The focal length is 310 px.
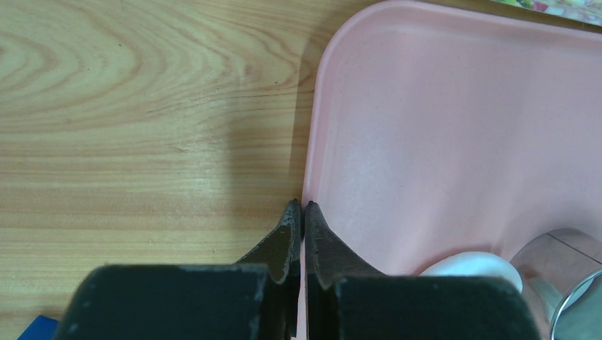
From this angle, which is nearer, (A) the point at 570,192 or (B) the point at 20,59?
(B) the point at 20,59

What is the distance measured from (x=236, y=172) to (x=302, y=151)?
3.3cm

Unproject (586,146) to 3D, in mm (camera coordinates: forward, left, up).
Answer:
(165, -152, 14)

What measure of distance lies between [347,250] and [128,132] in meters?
0.11

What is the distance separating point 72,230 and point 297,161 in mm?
110

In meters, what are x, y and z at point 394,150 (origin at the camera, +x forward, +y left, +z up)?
(0.152, -0.043, 0.011)

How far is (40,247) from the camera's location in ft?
0.46

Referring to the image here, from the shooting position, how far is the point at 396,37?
136 mm

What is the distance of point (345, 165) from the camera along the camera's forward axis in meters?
0.15

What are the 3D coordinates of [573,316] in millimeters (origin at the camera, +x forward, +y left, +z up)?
(156, -138, -74)

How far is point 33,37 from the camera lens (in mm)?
116

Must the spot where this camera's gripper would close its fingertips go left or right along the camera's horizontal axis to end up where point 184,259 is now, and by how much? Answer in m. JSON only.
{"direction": "left", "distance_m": 0.060}

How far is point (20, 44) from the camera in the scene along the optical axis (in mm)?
116

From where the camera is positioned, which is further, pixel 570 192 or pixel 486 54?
pixel 570 192

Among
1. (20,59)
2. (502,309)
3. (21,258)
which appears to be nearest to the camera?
(502,309)

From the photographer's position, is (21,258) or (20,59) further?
(21,258)

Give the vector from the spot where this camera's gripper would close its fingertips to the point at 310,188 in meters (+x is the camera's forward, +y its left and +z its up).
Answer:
(0.001, -0.003, 0.010)

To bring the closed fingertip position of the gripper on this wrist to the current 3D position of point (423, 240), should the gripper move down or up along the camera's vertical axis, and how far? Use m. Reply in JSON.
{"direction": "down", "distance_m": 0.020}

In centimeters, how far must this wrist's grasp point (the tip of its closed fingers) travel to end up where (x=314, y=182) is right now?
1.4

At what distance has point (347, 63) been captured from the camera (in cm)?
13.6

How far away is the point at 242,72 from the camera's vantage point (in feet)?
0.43

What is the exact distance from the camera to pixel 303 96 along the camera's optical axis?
0.14 metres

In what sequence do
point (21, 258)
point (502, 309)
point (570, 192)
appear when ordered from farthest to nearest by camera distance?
point (570, 192) → point (21, 258) → point (502, 309)

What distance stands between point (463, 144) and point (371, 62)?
0.06 metres

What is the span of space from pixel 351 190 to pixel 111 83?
0.12 meters

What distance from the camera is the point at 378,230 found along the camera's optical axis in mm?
163

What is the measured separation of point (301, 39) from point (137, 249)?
0.412 feet
